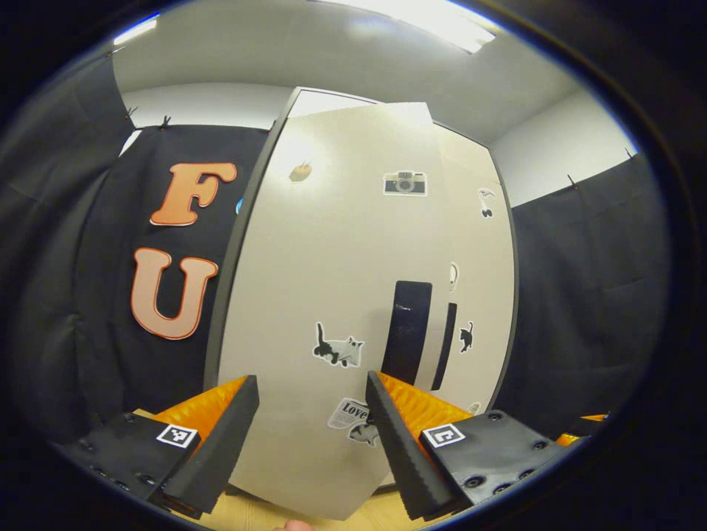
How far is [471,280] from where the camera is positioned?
0.37 m

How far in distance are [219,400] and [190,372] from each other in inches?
32.21

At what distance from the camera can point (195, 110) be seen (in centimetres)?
77.2

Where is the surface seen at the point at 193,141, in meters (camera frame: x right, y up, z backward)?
(-0.680, 0.647, -0.735)

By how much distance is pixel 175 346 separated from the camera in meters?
0.61

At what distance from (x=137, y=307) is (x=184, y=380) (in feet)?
1.18

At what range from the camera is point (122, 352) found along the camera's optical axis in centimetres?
52.7

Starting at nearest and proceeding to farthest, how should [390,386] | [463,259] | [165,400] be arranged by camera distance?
[390,386], [463,259], [165,400]

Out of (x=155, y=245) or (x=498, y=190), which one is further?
(x=155, y=245)

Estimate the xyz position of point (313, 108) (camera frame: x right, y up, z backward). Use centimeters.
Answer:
(-6.7, 38.7, -39.8)

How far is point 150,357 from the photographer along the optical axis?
0.57 m

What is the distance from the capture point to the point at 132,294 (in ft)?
1.88

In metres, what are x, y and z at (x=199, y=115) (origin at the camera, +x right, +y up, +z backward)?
(-0.741, 0.905, -0.781)

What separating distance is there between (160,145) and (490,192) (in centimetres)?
127.4

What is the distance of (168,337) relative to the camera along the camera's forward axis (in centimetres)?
61.0

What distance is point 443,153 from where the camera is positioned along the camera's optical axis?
1.427 ft

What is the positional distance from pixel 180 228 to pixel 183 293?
0.891ft

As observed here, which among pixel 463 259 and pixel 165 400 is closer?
pixel 463 259

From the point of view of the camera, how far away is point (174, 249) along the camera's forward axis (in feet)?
2.15

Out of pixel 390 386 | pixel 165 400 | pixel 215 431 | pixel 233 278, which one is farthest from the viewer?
pixel 165 400

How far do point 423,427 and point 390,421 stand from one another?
1.8 centimetres

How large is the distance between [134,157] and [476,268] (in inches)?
50.64
